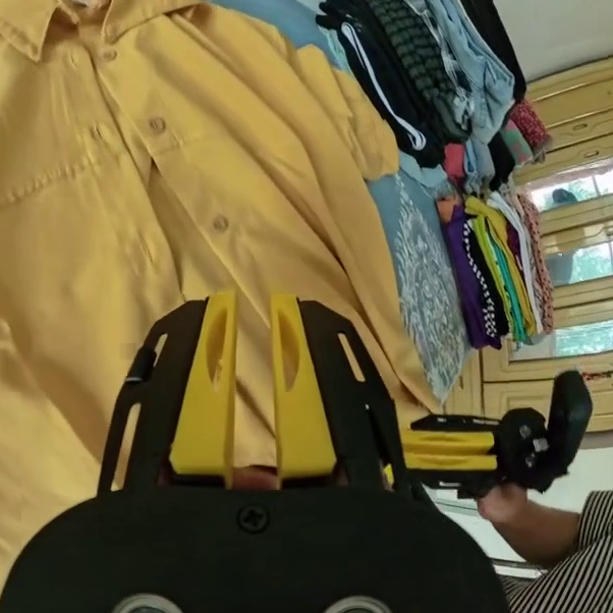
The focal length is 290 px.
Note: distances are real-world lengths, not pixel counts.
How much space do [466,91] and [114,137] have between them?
600 mm

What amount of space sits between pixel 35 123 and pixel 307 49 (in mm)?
469

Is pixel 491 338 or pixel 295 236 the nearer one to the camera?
pixel 295 236

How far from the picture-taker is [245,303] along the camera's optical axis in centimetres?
25.7

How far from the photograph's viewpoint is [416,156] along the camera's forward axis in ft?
1.954

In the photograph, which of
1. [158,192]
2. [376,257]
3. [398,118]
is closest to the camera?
[158,192]

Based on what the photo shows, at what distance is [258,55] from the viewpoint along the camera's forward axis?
0.977 feet

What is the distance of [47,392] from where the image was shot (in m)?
0.130

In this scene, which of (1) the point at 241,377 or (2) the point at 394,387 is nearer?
(1) the point at 241,377

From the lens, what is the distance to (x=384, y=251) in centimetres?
42.2

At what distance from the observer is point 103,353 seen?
162mm

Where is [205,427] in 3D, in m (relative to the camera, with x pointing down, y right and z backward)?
(0.031, -0.025, -0.067)

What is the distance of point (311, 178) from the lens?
325 millimetres

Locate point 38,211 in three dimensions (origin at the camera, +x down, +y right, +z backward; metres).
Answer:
(-0.068, -0.184, -0.134)

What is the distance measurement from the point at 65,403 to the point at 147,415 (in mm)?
139

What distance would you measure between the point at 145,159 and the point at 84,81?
4.08 inches

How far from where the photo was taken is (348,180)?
1.239ft

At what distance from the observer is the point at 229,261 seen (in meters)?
0.247

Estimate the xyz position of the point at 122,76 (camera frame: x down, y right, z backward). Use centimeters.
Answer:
(-21.5, -15.8, -17.3)

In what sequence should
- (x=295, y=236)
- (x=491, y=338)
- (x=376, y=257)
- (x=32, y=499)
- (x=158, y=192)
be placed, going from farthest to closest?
(x=491, y=338), (x=376, y=257), (x=295, y=236), (x=158, y=192), (x=32, y=499)

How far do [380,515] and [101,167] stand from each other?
260 mm

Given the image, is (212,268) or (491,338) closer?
(212,268)

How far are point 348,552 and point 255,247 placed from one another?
0.837 ft
